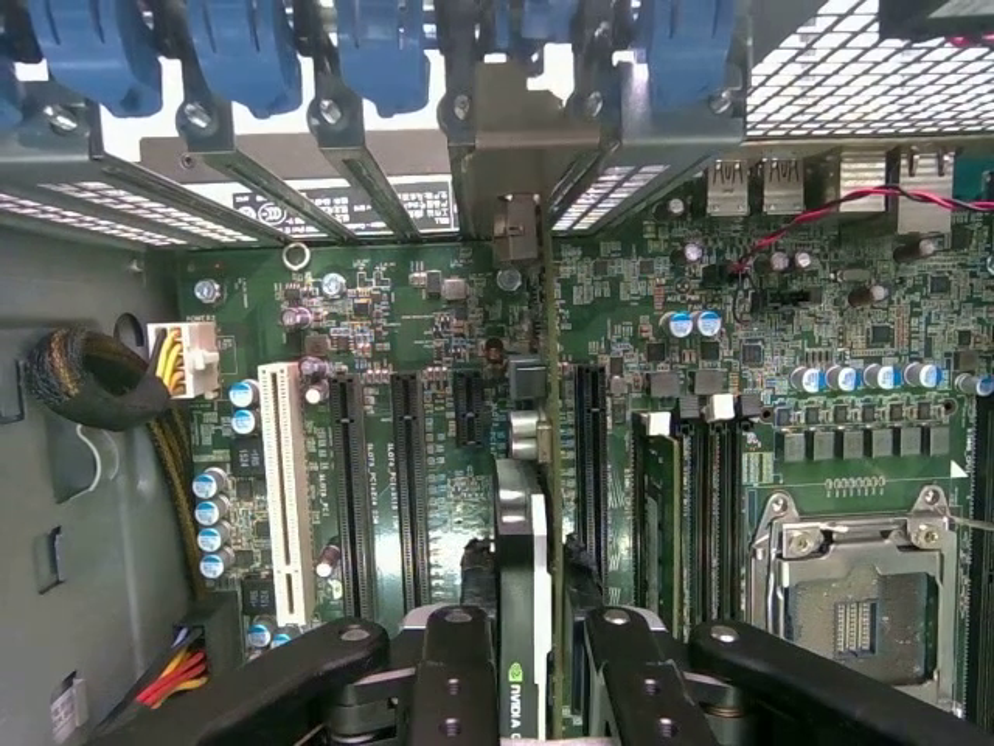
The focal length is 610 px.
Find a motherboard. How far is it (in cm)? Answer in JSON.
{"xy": [761, 465], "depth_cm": 21.3}
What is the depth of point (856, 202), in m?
0.178
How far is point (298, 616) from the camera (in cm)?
20.0
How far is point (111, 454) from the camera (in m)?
0.166
